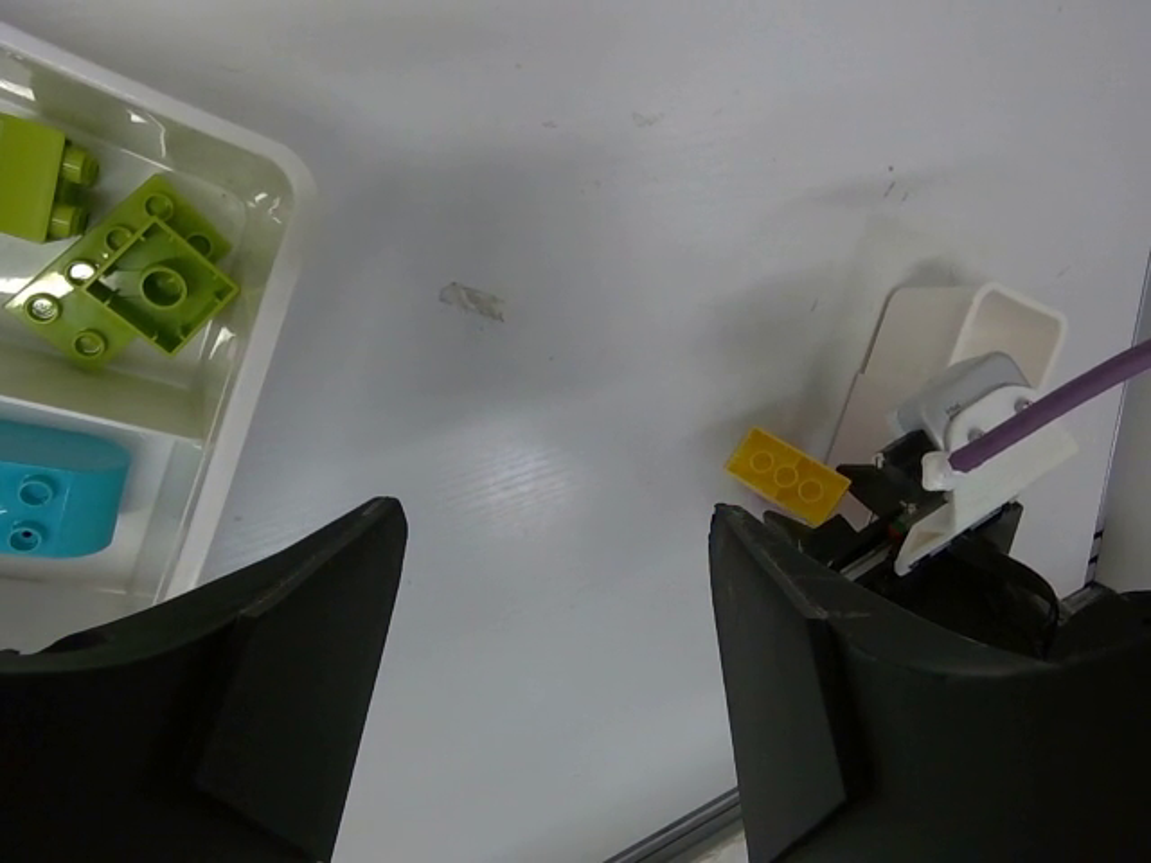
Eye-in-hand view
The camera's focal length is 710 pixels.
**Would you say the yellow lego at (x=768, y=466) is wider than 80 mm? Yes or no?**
No.

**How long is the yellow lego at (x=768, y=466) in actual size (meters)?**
It measures roughly 0.061 m.

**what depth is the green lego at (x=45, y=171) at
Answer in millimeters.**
It's 196 mm away.

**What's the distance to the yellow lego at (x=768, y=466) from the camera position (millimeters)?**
I'd say 403 mm.

